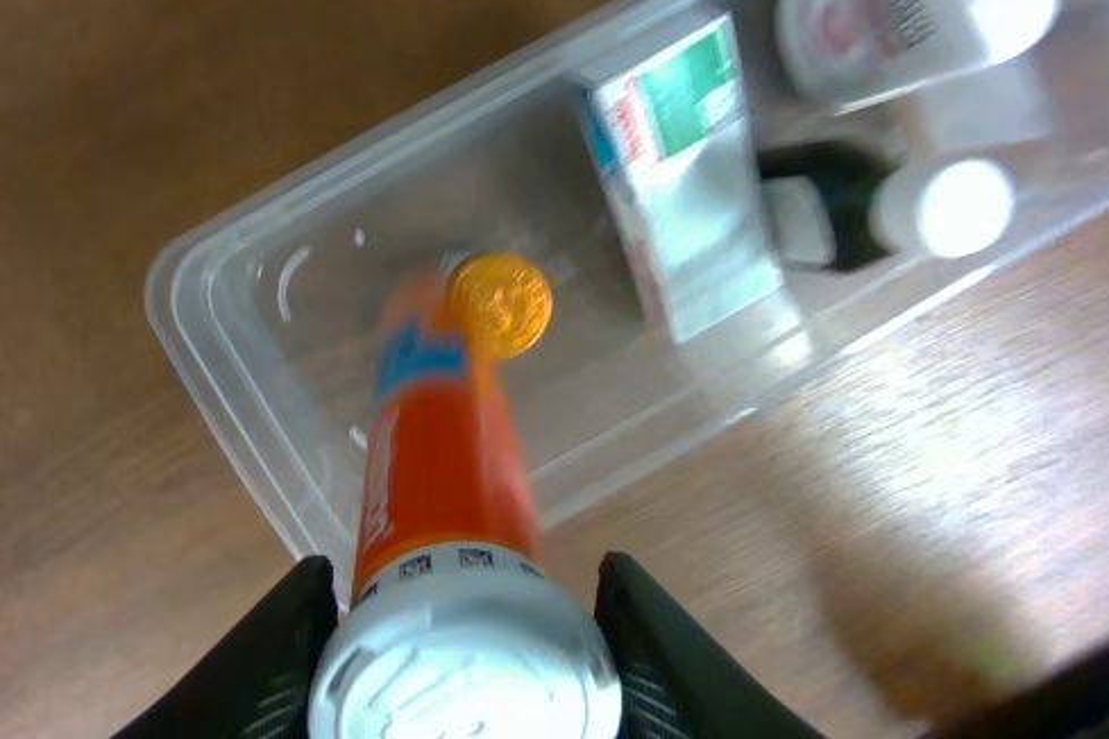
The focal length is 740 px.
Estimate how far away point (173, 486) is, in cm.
32.0
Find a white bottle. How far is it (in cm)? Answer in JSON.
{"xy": [921, 1], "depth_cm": 25.0}
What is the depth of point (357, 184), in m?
0.32
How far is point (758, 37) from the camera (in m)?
0.33
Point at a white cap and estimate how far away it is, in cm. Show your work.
Pixel: (942, 202)
Edges: (942, 162), (942, 257)
Size in the image = 257 - 162 = 95 px
Real size ≈ 2.9 cm
Distance = focal length × real size / size in the image = 740 × 2.9 / 95 = 22.6 cm
